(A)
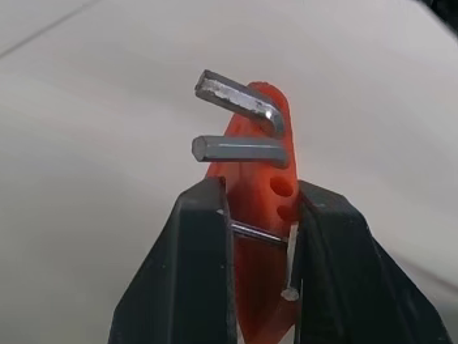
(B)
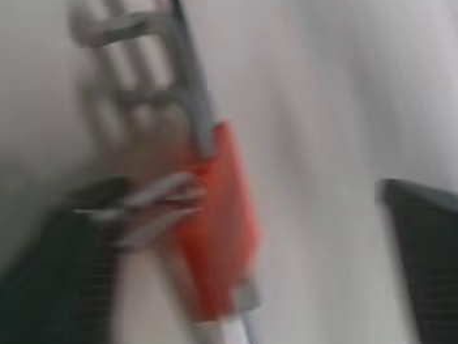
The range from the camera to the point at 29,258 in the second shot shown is 7.3 cm.
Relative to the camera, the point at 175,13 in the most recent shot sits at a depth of 10.8 cm.
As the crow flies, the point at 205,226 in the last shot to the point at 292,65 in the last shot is 8.5 cm.
